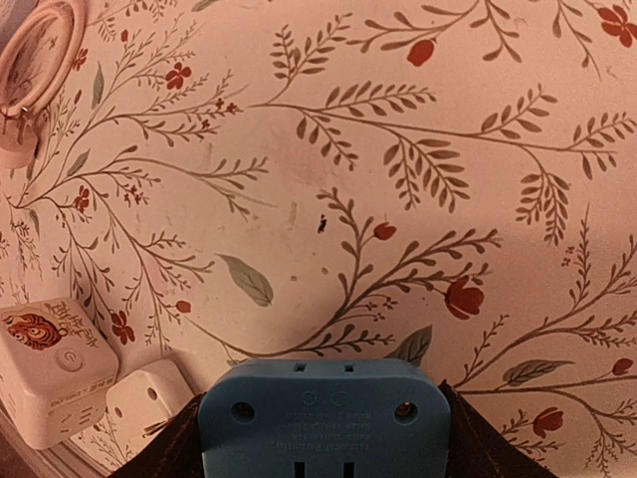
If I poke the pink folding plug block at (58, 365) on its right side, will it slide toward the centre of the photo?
no
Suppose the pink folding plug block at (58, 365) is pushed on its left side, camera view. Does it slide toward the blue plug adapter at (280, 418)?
yes
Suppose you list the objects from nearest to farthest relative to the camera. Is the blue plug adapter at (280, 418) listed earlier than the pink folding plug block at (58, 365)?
yes
